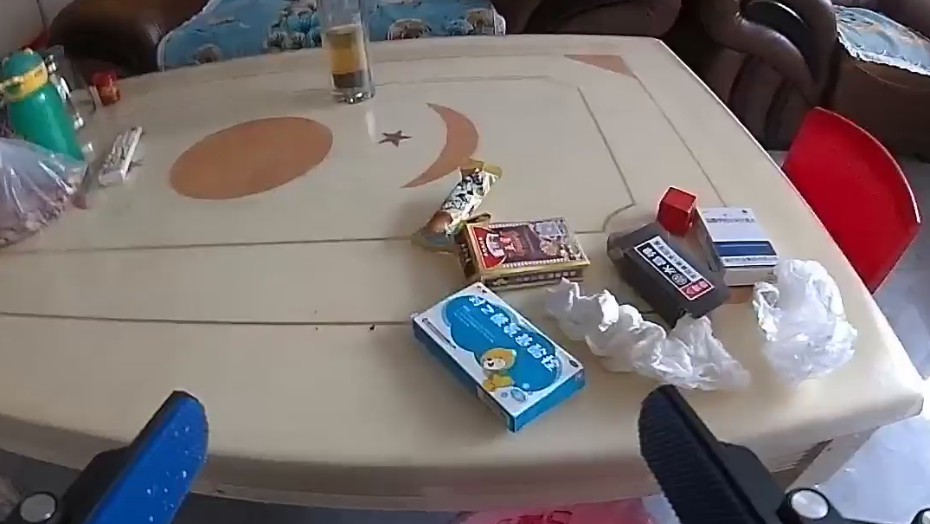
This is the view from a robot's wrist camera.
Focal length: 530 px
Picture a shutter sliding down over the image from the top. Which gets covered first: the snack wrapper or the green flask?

The green flask

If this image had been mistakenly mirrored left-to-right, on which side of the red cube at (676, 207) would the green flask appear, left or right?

Right

